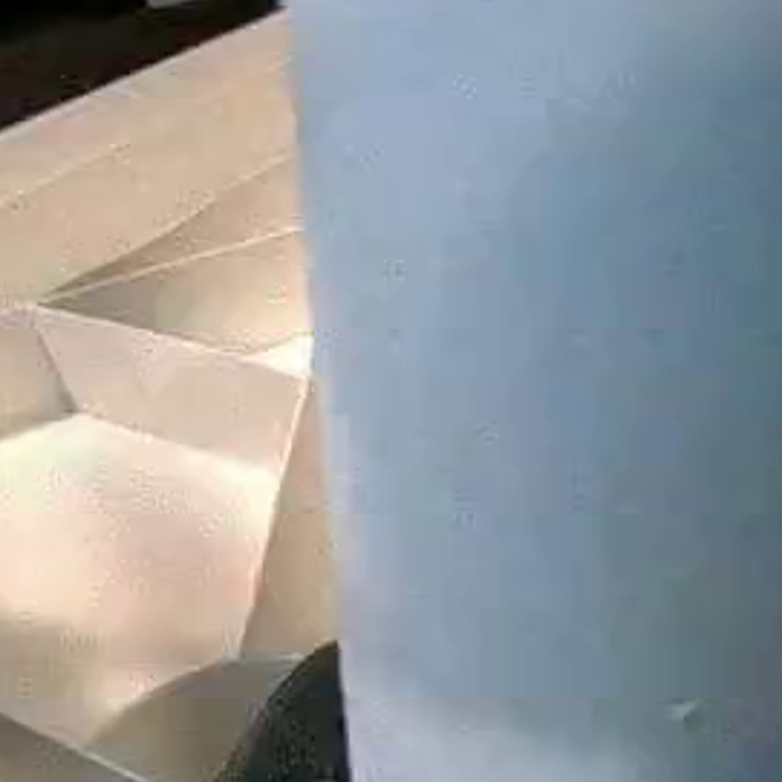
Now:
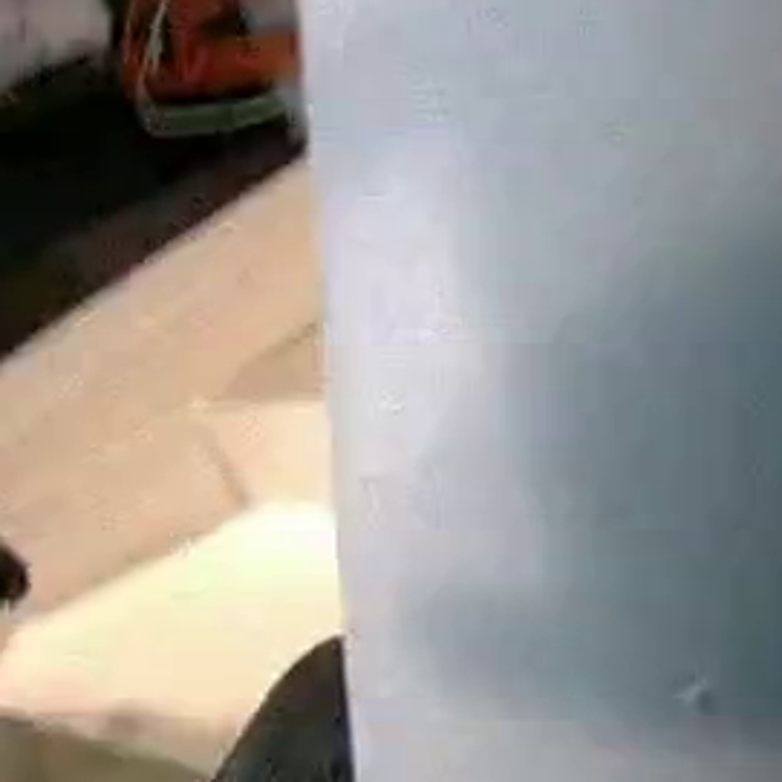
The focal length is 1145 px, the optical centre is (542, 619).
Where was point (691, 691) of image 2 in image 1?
moved
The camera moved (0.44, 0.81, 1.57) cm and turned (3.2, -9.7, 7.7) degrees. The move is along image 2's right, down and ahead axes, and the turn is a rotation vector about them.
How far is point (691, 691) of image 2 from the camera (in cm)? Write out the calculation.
In image 1: it moved, so can't triangulate
Depth ~ 4.9 cm
